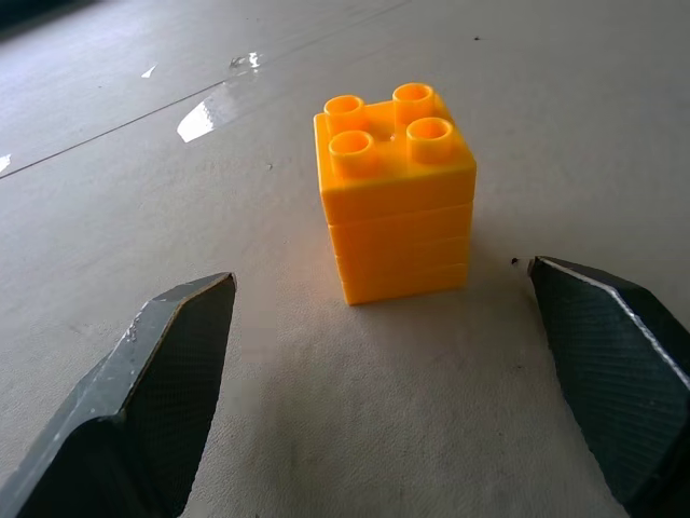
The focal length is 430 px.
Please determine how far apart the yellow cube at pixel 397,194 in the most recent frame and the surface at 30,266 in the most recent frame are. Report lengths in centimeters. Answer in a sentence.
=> The distance separating the yellow cube at pixel 397,194 in the most recent frame and the surface at 30,266 in the most recent frame is roughly 13.5 cm.
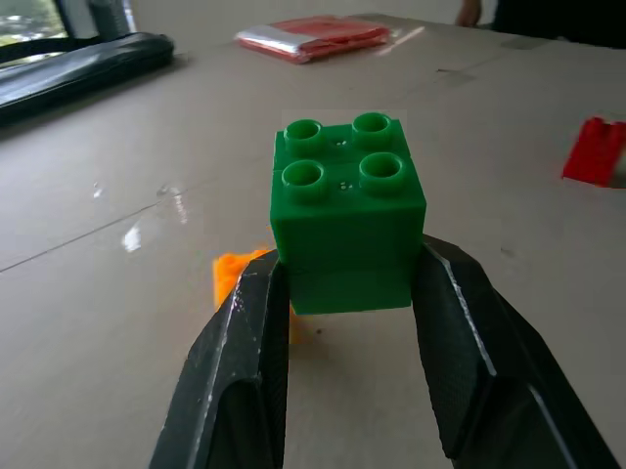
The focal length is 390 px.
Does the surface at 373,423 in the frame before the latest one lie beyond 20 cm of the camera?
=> Nope.
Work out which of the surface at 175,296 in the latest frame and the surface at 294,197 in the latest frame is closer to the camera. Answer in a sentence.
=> The surface at 175,296 in the latest frame and the surface at 294,197 in the latest frame differ in depth, and the closer of them is the surface at 294,197 in the latest frame.
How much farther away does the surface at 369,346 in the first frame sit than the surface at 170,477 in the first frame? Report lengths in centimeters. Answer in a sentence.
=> The difference in camera distance, the surface at 369,346 in the first frame minus the surface at 170,477 in the first frame, is 3.9 cm.
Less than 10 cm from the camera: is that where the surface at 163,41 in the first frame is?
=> Nope.
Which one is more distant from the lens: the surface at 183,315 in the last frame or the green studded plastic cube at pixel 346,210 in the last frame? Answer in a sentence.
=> Between the surface at 183,315 in the last frame and the green studded plastic cube at pixel 346,210 in the last frame, the greater distance from the camera belongs to the surface at 183,315 in the last frame.
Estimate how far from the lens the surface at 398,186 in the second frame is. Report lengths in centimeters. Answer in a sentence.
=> Seen from the camera, the surface at 398,186 in the second frame lies at a depth of 8.1 cm.
